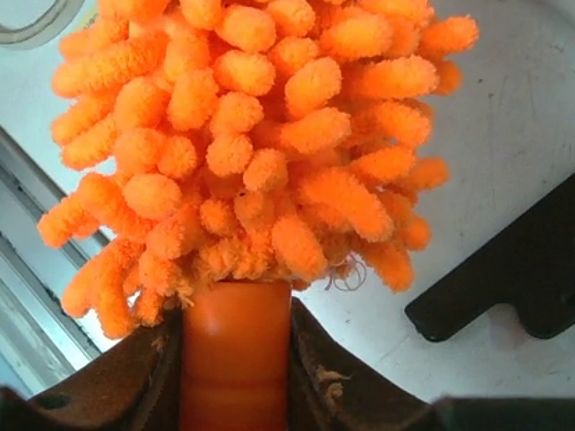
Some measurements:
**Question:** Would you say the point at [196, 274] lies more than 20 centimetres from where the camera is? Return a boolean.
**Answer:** False

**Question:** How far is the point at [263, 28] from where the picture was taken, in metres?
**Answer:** 0.103

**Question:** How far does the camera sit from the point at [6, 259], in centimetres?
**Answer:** 30.5

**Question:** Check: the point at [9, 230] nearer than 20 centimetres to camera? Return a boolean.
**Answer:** False

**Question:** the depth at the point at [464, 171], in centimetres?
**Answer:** 24.0

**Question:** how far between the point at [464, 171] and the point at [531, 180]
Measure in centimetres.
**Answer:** 2.6

